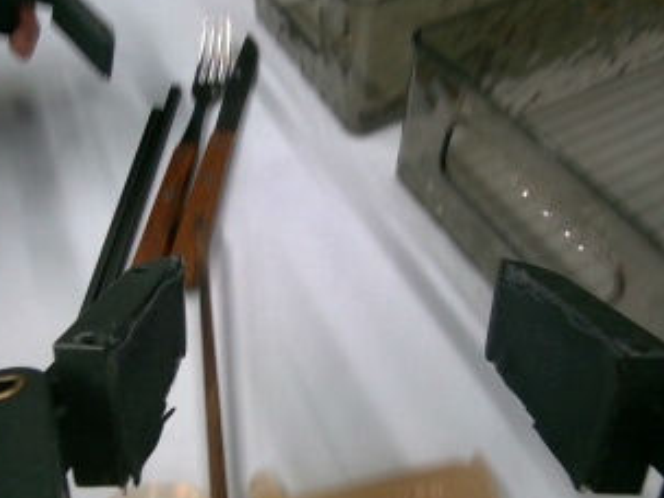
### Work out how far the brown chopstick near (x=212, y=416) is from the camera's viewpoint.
Approx. 17.7cm.

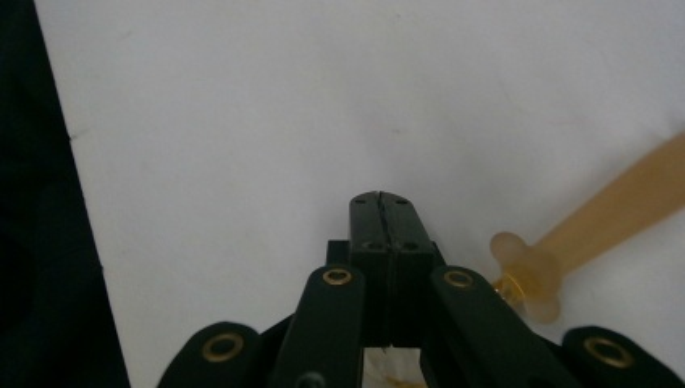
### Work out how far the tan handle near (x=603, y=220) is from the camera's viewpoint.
Approx. 11.0cm.

